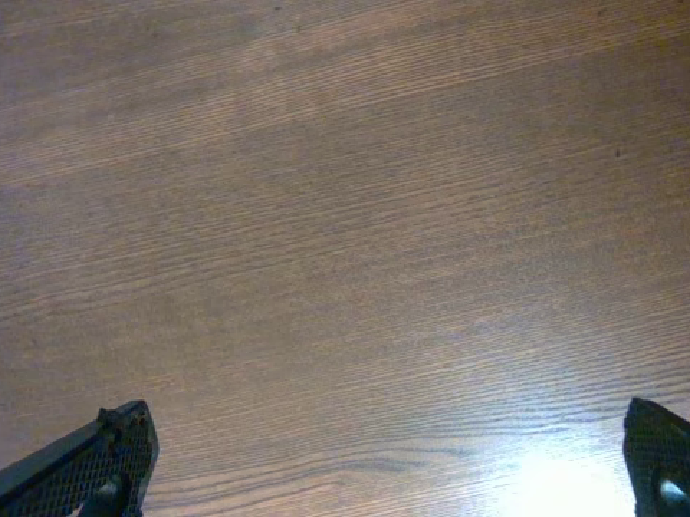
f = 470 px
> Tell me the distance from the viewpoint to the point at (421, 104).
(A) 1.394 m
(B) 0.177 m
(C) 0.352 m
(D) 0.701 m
C
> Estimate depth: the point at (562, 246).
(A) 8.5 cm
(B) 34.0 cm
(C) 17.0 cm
B
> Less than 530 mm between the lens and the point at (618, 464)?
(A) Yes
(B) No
A
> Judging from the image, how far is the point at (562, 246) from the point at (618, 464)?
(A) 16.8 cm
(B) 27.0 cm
A
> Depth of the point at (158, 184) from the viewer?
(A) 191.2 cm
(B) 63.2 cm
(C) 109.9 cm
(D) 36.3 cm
D
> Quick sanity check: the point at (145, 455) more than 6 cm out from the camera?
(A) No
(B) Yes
B
